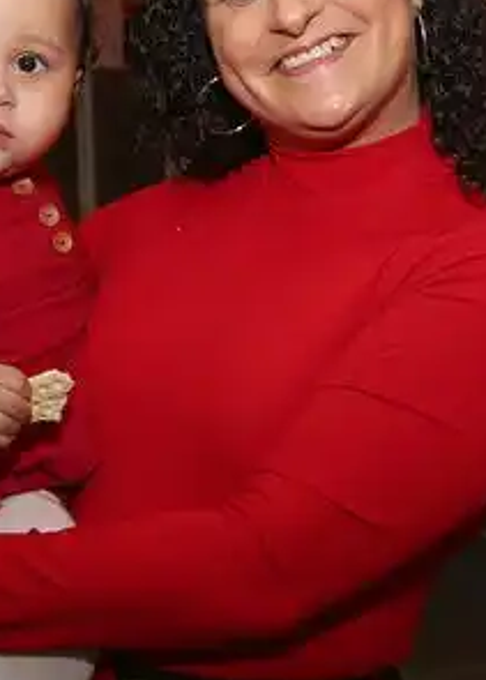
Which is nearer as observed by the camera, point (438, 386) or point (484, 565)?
point (438, 386)

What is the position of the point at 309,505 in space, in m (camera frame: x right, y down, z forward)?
(0.04, 0.10, 1.14)

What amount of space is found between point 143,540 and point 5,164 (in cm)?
39

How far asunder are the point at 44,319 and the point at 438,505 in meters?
0.41

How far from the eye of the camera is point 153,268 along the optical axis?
1372 mm

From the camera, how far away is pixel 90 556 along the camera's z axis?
1167 millimetres

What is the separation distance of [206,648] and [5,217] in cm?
38

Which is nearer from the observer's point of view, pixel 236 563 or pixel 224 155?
pixel 236 563

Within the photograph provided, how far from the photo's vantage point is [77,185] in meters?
11.3

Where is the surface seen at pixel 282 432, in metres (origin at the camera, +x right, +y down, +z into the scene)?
(0.03, 0.06, 1.24)

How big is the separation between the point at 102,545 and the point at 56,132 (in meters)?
0.40

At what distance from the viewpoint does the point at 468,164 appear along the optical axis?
4.38 feet

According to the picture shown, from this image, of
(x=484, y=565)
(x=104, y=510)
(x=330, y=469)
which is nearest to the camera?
(x=330, y=469)

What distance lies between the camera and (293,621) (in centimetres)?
119

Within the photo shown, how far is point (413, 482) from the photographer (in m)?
1.16

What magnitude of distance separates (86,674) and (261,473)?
0.27m

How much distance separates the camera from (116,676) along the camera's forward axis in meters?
1.40

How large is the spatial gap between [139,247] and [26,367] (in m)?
0.13

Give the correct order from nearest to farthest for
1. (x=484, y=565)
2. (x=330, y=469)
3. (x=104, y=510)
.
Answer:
(x=330, y=469)
(x=104, y=510)
(x=484, y=565)

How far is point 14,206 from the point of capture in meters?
1.46

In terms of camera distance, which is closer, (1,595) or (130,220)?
(1,595)

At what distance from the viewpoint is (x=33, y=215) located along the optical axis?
146cm

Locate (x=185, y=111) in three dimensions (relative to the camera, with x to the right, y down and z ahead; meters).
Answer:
(-0.05, -0.18, 1.43)
